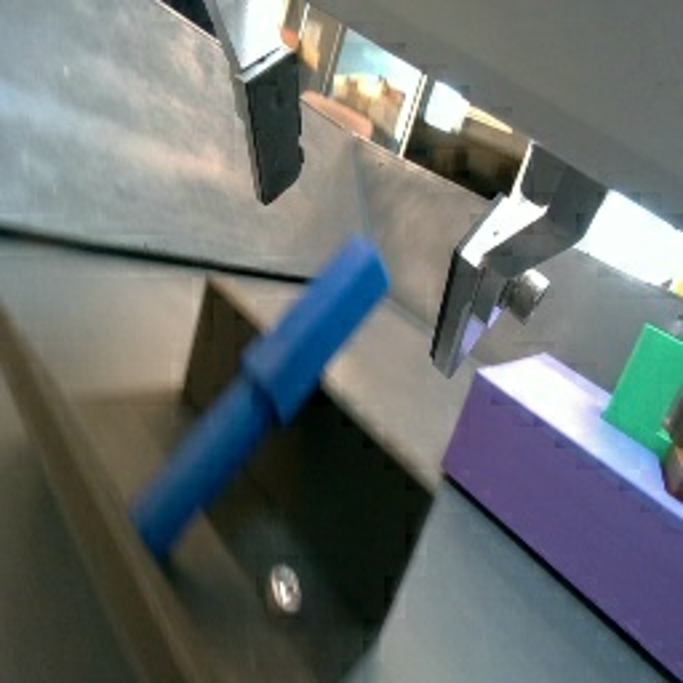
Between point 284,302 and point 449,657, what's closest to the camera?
point 449,657
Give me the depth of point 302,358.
approx. 13 cm
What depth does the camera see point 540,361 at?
approx. 37 cm
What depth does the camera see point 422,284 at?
approx. 58 cm
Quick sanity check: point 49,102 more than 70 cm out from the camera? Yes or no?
no
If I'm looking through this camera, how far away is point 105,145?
approx. 31 cm
